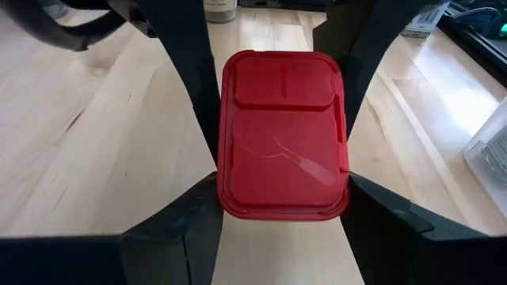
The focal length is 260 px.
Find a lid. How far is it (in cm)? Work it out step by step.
Pixel: (283, 130)
Opposite edges: (283, 51), (283, 220)
Size in the image = 220 − 51 = 169 px
Actual size ≈ 6.0 cm
Distance from the camera = focal length × actual size / size in the image = 260 × 6.0 / 169 = 9.2 cm
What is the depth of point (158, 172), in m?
0.202
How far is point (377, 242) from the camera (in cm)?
7.5
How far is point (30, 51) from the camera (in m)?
0.305
